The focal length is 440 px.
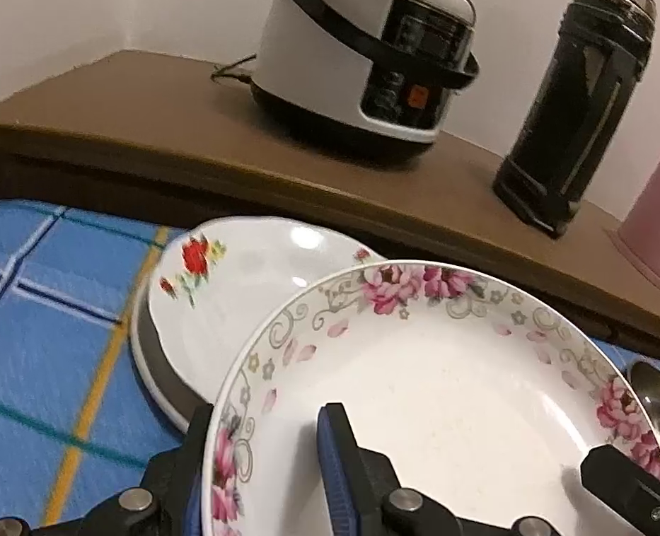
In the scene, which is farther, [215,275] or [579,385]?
[215,275]

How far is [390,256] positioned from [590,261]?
0.932ft

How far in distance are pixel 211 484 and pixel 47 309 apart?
0.182m

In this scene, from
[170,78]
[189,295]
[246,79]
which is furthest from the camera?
[246,79]

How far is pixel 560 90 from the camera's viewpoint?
1.358 feet

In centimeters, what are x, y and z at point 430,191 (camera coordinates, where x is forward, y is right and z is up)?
(42.2, 10.1, 7.7)

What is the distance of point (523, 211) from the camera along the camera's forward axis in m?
0.466

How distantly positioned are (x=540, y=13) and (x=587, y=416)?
0.715m

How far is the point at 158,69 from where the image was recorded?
513 mm

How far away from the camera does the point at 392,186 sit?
39.3cm

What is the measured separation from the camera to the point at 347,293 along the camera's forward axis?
0.488ft

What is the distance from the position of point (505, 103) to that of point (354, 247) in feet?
1.843

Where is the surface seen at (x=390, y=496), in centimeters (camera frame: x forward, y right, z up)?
(7.8, 1.3, -4.5)

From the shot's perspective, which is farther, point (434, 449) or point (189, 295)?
point (189, 295)

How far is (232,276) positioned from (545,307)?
179mm

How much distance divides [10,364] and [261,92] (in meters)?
0.334

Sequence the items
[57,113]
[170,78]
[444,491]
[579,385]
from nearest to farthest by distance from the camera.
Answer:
[444,491] → [579,385] → [57,113] → [170,78]

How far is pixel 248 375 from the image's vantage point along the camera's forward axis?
11.0cm

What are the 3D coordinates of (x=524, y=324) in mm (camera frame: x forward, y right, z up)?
(173, 84, -23)

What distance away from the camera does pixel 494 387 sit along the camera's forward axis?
164 mm

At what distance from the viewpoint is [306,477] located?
0.113 m

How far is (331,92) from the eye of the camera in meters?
0.362

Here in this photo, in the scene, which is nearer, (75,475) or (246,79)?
(75,475)
